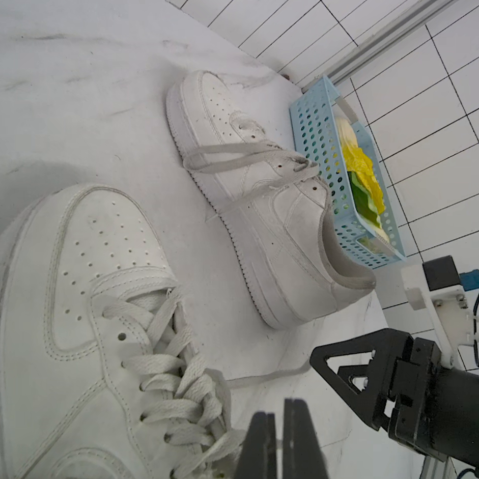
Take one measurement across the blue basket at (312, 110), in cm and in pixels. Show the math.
True size ≈ 30.5 cm
Opposite edges: (309, 89), (389, 263)
Size in pixels = √((389 − 309)² + (263 − 89)²) = 192 px
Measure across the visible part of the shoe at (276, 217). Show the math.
True size ≈ 25.3 cm
Opposite edges: (201, 71), (327, 314)
Size in pixels = √((327 − 201)² + (314 − 71)²) = 274 px
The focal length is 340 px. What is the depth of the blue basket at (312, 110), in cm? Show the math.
Distance from the camera = focal length × true size / size in pixels = 340 × 30.5 / 192 = 54.0 cm
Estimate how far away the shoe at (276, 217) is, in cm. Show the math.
Distance from the camera = focal length × true size / size in pixels = 340 × 25.3 / 274 = 31.4 cm
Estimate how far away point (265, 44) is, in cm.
58.4
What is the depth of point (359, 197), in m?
0.515
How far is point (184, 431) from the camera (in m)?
0.147
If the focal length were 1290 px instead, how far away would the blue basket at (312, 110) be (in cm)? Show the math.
Distance from the camera = focal length × true size / size in pixels = 1290 × 30.5 / 192 = 204.9 cm
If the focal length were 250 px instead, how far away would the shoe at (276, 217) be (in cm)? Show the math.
Distance from the camera = focal length × true size / size in pixels = 250 × 25.3 / 274 = 23.1 cm
